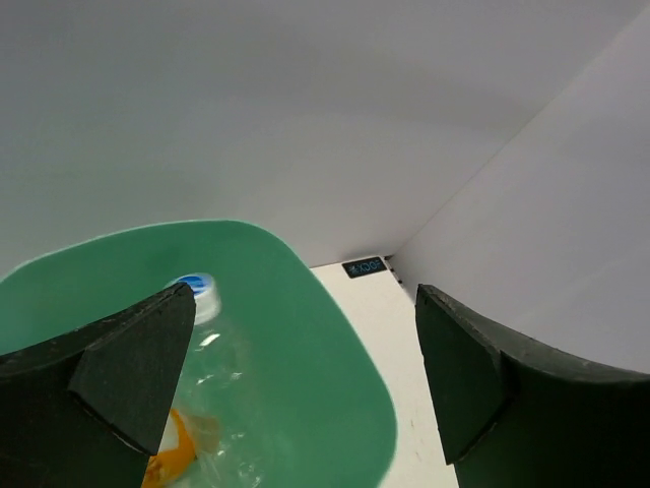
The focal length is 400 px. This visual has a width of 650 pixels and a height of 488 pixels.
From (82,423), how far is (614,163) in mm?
687

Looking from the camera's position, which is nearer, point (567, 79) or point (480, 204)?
point (567, 79)

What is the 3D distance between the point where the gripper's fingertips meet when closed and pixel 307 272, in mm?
154

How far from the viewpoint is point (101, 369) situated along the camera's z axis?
0.287 feet

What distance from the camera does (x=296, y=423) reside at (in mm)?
336

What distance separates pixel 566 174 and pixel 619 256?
14.1 cm

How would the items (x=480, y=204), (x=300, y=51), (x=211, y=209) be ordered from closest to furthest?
1. (x=300, y=51)
2. (x=211, y=209)
3. (x=480, y=204)

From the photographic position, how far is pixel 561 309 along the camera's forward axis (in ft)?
2.066

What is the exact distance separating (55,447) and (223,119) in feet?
0.985

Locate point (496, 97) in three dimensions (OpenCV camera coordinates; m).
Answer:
(0.238, -0.200, 0.526)

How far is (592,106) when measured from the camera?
0.567m

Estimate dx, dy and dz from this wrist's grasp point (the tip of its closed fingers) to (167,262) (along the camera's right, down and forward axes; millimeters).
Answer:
(-102, -6, 134)

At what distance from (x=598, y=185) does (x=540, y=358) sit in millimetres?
627

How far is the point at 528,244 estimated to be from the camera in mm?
655

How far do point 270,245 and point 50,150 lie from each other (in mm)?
170

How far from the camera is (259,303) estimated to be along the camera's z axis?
0.334 m

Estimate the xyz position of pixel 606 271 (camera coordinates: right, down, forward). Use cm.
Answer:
(42.6, 3.5, 58.0)

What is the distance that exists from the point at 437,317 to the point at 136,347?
0.085 metres

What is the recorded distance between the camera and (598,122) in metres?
0.565

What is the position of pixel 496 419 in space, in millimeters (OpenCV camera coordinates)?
(36, 35, 80)

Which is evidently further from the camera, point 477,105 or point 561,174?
point 561,174

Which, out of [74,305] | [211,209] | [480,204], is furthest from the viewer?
[480,204]

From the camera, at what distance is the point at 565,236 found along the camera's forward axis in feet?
2.015

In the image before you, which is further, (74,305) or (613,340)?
(613,340)

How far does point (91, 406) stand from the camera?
84 mm

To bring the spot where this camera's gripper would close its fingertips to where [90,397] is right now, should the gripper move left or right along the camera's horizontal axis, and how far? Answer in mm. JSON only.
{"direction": "left", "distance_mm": 43}

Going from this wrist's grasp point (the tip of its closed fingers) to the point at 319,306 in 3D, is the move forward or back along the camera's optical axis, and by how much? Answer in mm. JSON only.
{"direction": "forward", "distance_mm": 155}
